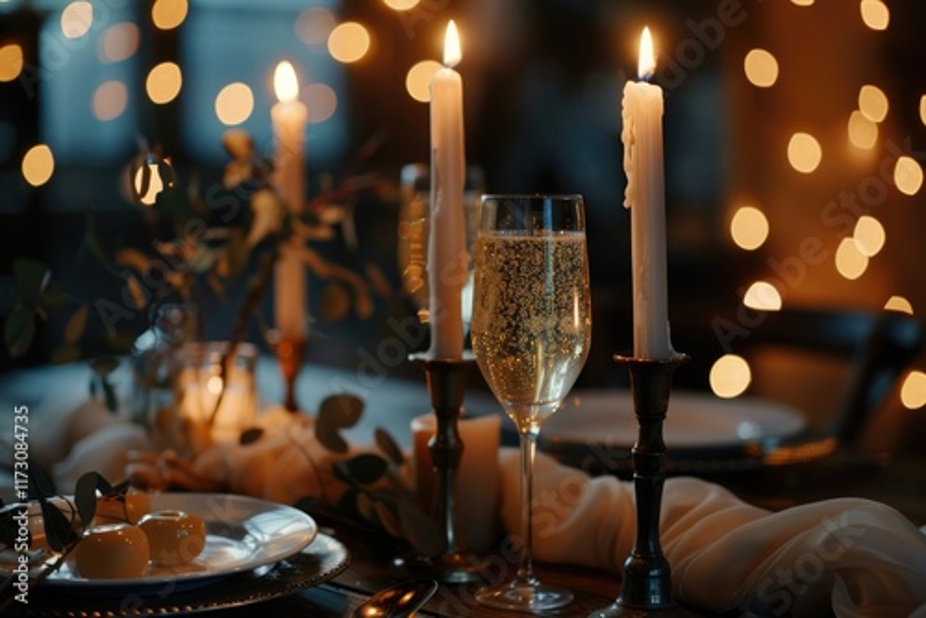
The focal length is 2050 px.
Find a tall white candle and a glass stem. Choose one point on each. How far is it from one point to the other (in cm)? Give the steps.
Tall white candle: at (447, 208), depth: about 115.6 cm
Glass stem: at (526, 507), depth: about 110.8 cm
Gap across the image: about 17.0 cm
Depth gap = 115.6 - 110.8 = 4.8 cm
Straight-line distance = sqrt(gap across the image^2 + depth gap^2) = sqrt(17.0^2 + 4.8^2) = 17.7 cm
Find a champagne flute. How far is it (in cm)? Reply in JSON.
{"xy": [528, 339], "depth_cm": 107.5}
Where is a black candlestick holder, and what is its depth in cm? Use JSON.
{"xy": [447, 469], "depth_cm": 118.6}
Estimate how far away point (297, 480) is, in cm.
130.5
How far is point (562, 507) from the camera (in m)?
1.210
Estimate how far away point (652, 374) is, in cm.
106.3
